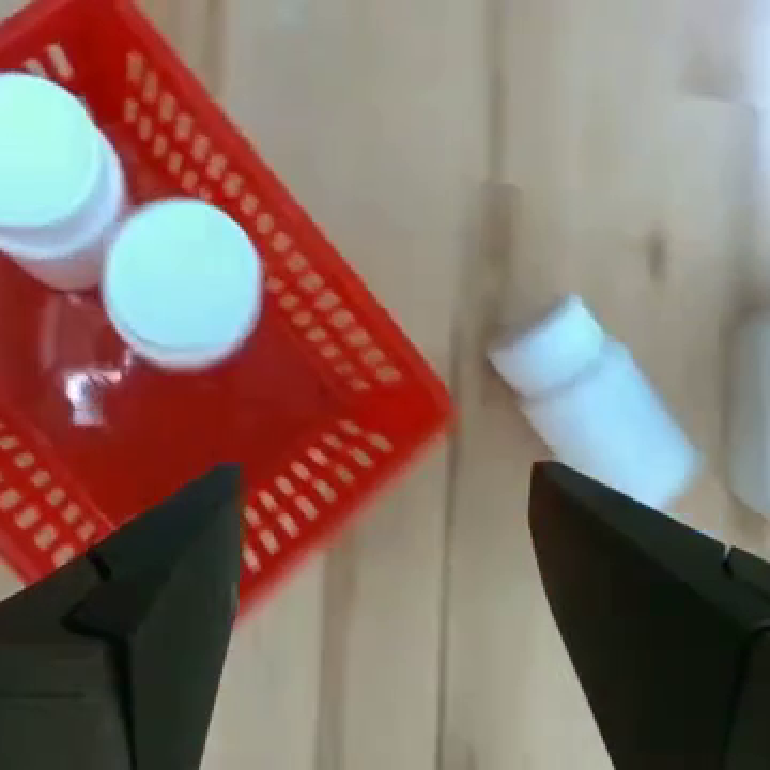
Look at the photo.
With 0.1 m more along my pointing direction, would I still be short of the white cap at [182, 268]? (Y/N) N
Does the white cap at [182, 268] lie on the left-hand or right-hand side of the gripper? left
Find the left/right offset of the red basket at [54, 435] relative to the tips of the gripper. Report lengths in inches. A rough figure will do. 4 to the left
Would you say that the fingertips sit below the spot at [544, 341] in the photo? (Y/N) Y
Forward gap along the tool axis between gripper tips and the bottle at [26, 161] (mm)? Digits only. 67
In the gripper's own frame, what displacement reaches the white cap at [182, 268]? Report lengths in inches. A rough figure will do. 2 to the left, 1 up and 3 forward
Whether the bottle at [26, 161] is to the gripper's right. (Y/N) N
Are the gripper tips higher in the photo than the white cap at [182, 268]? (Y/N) N
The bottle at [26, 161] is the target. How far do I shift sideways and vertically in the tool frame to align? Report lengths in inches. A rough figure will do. 3 to the left and 2 up
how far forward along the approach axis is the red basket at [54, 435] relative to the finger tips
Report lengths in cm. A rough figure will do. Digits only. 11
